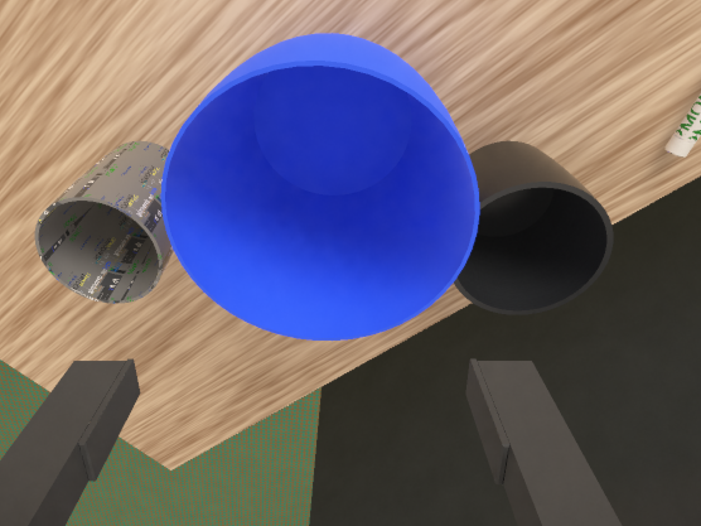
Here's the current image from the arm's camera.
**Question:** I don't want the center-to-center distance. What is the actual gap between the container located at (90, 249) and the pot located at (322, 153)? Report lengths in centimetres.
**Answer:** 3.9

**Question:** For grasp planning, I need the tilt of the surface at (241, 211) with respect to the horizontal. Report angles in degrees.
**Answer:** 80

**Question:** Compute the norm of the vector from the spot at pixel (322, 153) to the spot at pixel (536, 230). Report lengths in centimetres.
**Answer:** 19.5

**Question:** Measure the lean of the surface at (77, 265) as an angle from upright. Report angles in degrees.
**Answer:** 1

